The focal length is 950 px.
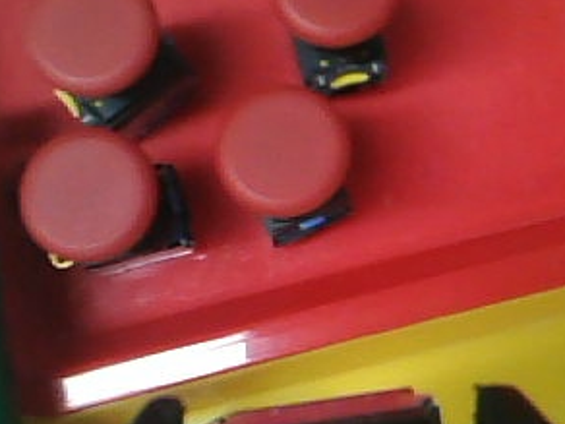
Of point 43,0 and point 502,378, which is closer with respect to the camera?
point 43,0

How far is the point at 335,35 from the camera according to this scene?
0.911 ft

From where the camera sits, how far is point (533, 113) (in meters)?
0.345

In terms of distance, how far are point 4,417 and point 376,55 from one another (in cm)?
15.9

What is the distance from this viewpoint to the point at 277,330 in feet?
1.008

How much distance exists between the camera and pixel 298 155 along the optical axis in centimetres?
26.9

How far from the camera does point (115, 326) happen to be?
33.8cm

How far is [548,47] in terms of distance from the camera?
13.73 inches

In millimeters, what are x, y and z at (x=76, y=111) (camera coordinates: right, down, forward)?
(-69, -34, 323)

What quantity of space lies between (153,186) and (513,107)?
145 millimetres

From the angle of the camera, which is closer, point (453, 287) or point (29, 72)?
point (453, 287)

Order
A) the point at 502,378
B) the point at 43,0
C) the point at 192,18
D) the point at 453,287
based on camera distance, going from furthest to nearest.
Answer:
the point at 192,18, the point at 502,378, the point at 453,287, the point at 43,0

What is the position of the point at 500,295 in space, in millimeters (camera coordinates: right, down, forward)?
(70, 27, 305)

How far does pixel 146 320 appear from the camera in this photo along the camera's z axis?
33.8 cm

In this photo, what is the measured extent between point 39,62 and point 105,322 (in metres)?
0.102

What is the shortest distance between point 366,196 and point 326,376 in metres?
0.066

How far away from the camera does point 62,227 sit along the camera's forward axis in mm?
270

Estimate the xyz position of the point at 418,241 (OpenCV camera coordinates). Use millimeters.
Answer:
(49, 10, 339)

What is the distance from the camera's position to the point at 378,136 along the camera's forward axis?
34.6 centimetres

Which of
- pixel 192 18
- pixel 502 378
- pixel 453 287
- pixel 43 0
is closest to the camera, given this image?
pixel 43 0

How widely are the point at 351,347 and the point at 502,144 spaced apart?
0.093m

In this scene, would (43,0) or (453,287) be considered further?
(453,287)

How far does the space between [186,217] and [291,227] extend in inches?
1.63
